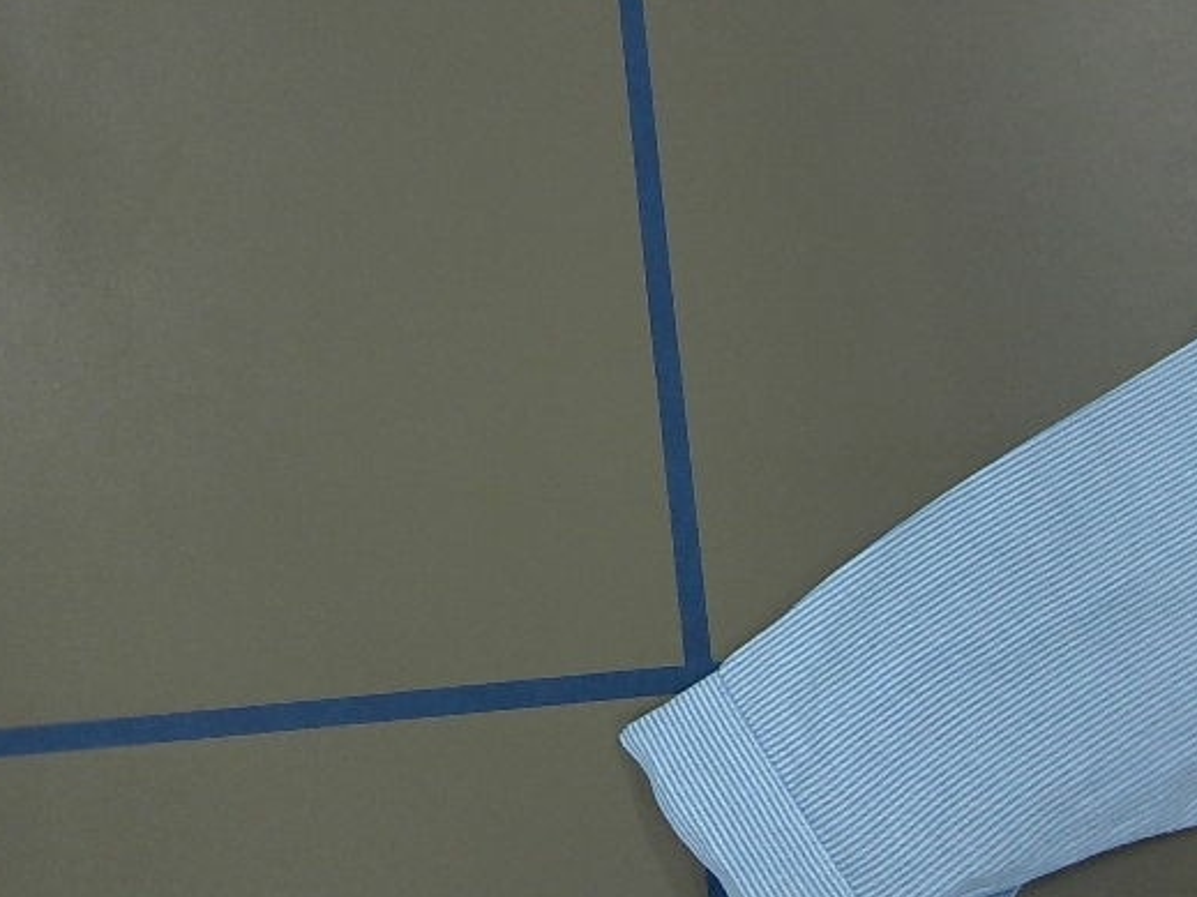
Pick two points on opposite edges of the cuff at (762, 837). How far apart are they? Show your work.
Physical size ~ 3.6 cm
Endpoints: (711, 869), (801, 813)
Apparent size = sqrt((801 - 711)**2 + (869 - 813)**2) = 106 px
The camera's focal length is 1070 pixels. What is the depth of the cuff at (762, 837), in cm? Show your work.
Depth = focal length * physical size / apparent size = 1070 * 3.6 / 106 = 36.3 cm
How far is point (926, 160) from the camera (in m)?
0.433
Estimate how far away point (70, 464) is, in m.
0.410
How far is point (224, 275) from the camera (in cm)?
42.6
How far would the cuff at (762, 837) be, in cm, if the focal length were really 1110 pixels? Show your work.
Depth = focal length * physical size / apparent size = 1110 * 3.6 / 106 = 37.7 cm
